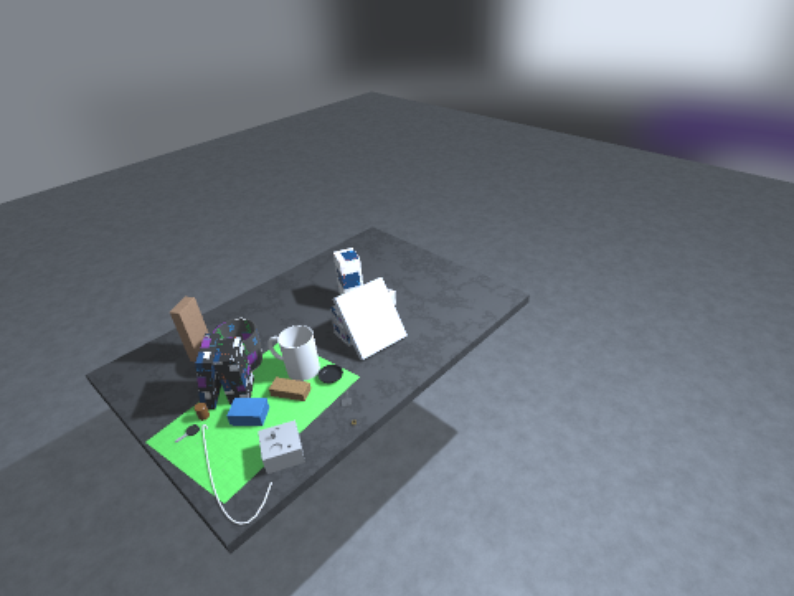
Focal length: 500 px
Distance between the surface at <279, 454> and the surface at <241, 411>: 15.2 cm
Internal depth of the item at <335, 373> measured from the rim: 1.0 cm
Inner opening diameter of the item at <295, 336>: 7.1 cm
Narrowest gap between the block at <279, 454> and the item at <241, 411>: 4.6 cm
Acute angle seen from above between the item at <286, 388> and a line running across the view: 15 degrees
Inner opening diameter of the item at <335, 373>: 5.1 cm
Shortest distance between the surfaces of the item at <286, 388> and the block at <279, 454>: 8.3 cm
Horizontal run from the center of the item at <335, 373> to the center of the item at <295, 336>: 7.1 cm
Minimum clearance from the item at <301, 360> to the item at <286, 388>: 1.7 cm
